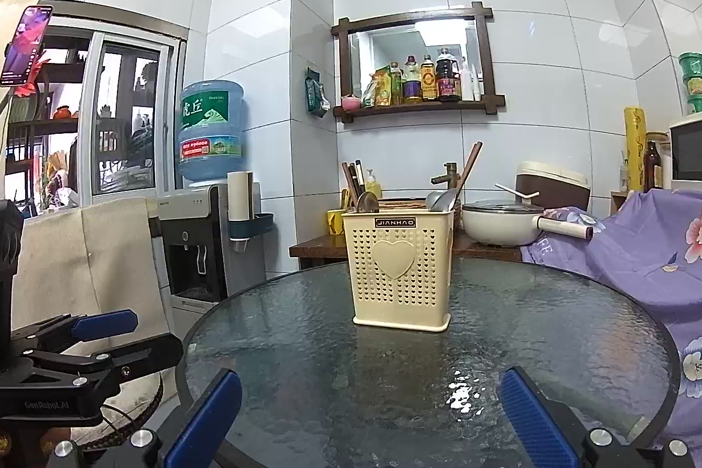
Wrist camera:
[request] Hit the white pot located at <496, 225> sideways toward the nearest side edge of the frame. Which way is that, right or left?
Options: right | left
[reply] right
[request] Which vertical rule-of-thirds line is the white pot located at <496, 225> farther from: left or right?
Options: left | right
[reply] left
